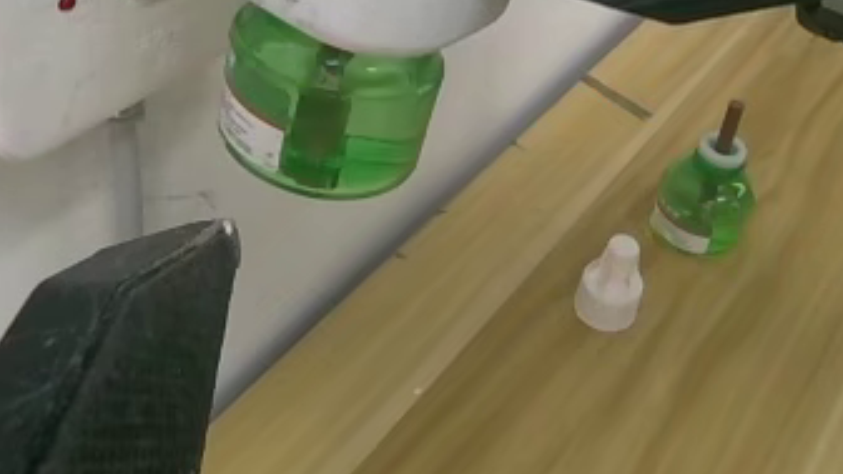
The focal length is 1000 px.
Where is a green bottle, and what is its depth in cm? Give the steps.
Position in the image: (332, 96)
Opposite edges: (226, 87), (422, 138)
Size in the image = √((422 − 226)² + (138 − 87)²) = 203 px
Real size ≈ 3.9 cm
Distance = focal length × real size ÷ size in the image = 1000 × 3.9 ÷ 203 = 19.2 cm
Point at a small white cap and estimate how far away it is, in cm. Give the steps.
Position in the image: (608, 287)
Opposite edges: (582, 272), (641, 292)
Size in the image = √((641 − 582)² + (292 − 272)²) = 62 px
Real size ≈ 2.6 cm
Distance = focal length × real size ÷ size in the image = 1000 × 2.6 ÷ 62 = 41.9 cm
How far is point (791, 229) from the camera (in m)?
0.476
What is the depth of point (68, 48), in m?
0.193
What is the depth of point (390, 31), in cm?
16.3
